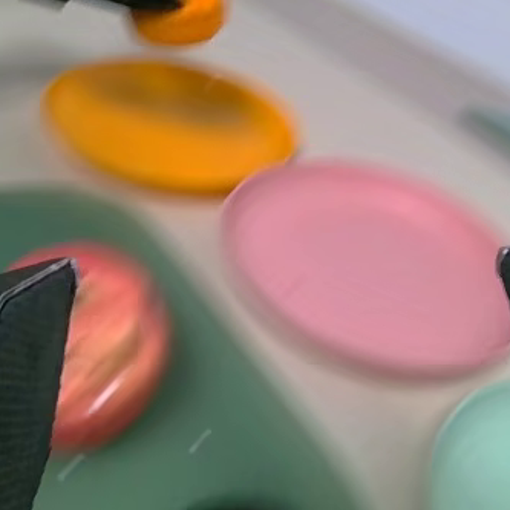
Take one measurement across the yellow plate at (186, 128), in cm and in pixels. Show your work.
True size ~ 19.6 cm
Endpoints: (42, 104), (294, 147)
Apparent size = sqrt((294 - 42)**2 + (147 - 104)**2) = 256 px
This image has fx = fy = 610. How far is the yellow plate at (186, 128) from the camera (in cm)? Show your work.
Depth = focal length * true size / apparent size = 610 * 19.6 / 256 = 46.7 cm
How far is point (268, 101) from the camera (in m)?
0.51
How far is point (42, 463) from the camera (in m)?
0.08
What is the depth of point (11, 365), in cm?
7.3
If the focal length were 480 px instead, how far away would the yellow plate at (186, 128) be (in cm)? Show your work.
Depth = focal length * true size / apparent size = 480 * 19.6 / 256 = 36.8 cm
